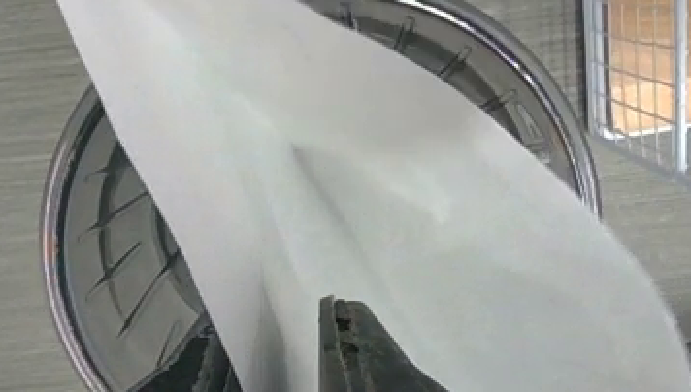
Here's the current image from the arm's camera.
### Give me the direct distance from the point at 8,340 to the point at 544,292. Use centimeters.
30.1 cm

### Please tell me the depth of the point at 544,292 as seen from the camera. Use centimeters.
15.3 cm

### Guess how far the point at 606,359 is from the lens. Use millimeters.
153 mm

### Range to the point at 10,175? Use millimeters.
358 mm

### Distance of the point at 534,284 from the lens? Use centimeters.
15.3 cm

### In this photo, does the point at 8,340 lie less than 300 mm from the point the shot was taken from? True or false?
false

